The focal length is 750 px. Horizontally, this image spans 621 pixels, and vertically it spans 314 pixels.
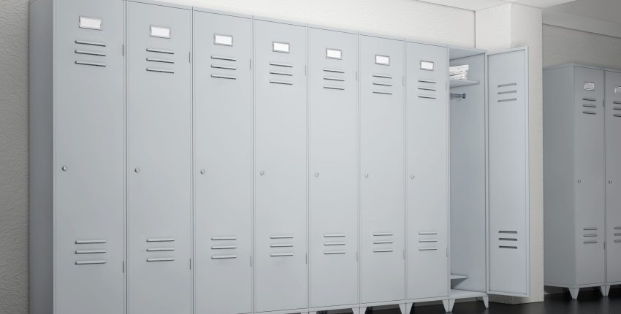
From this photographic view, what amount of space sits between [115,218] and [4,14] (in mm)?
1699

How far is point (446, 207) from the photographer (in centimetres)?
711

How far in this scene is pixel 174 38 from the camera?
5594mm

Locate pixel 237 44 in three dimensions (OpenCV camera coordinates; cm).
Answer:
(-58, -88, 589)

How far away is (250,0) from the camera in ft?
21.3

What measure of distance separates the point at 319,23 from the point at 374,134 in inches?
46.4

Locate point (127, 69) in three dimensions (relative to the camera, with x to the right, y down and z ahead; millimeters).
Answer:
(-1307, -624, 5363)

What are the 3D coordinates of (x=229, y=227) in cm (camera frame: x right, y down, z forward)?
(-62, 55, 581)

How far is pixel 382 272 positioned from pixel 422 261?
483 millimetres

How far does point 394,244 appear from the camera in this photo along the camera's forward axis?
22.1 feet

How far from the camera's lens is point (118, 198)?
529 centimetres

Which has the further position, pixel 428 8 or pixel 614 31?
pixel 614 31

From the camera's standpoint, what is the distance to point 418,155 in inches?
273

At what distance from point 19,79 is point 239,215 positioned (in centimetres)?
191

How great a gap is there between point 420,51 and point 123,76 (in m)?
2.90

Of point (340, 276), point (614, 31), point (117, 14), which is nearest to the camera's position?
point (117, 14)

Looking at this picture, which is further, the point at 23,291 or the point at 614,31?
the point at 614,31

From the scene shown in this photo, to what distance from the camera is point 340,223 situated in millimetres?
6406

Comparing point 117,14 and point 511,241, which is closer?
point 117,14

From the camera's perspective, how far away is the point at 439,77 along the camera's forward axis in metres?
7.12

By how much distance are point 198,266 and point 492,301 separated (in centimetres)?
357

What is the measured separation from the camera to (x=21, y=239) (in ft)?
17.8

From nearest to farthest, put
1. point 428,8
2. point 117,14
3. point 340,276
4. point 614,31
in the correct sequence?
point 117,14
point 340,276
point 428,8
point 614,31
